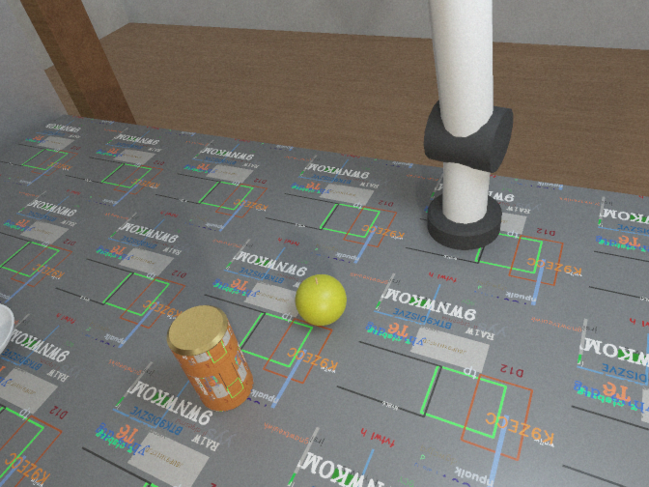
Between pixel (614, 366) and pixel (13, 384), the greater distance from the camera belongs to pixel (13, 384).
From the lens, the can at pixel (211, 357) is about 0.519 m away.
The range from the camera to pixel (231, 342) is 0.539 m.
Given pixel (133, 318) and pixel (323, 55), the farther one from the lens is pixel (323, 55).
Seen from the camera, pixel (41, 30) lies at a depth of 1.490 m.
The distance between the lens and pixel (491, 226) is 0.703 m.
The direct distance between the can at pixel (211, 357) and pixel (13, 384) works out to 0.337 m.
